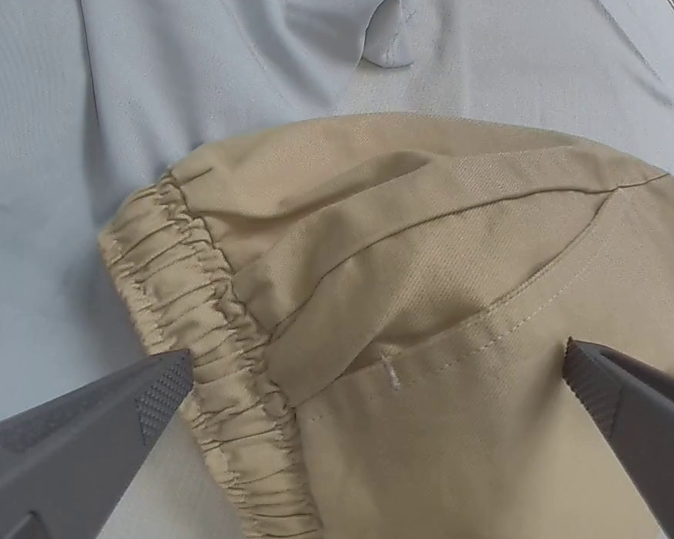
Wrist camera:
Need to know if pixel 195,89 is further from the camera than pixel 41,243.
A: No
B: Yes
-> B
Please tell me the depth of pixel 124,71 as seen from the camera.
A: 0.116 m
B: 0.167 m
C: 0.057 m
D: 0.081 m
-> A
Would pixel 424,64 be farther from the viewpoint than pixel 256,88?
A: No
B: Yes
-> B
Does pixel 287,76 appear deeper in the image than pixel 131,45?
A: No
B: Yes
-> B
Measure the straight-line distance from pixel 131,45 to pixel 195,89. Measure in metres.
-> 0.028 m
